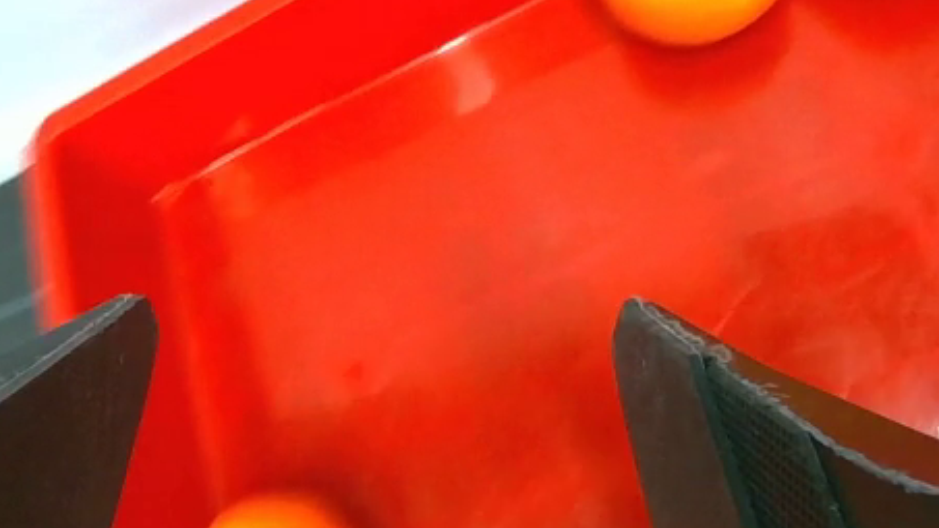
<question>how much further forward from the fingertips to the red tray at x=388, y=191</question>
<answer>175mm along the approach axis.</answer>
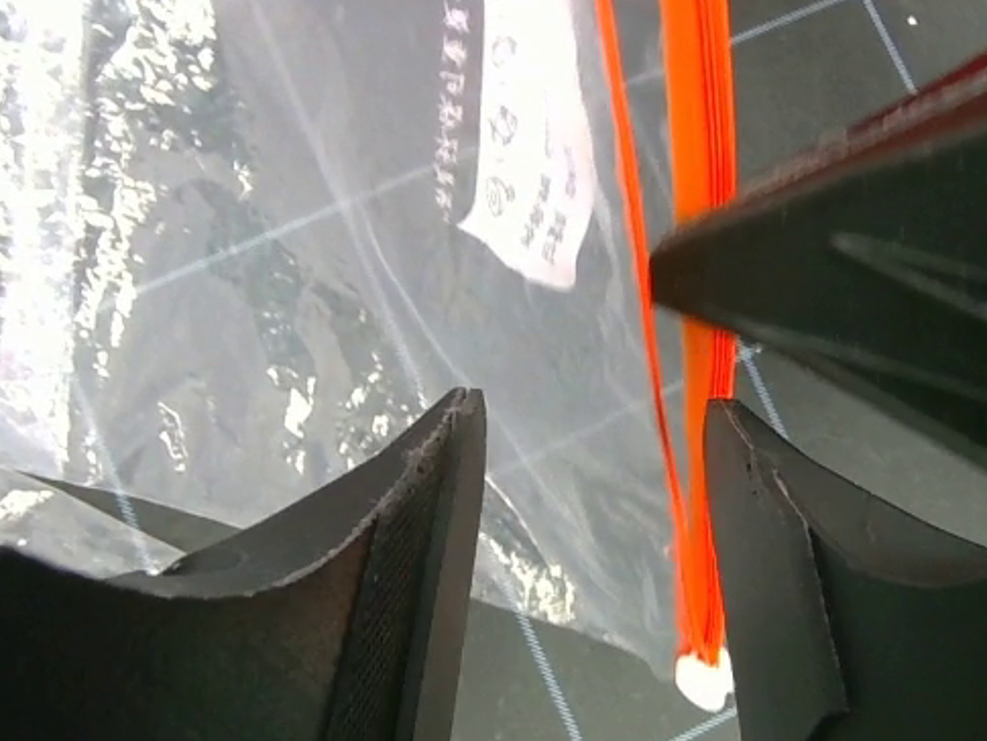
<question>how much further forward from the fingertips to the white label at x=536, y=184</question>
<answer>140mm along the approach axis.</answer>
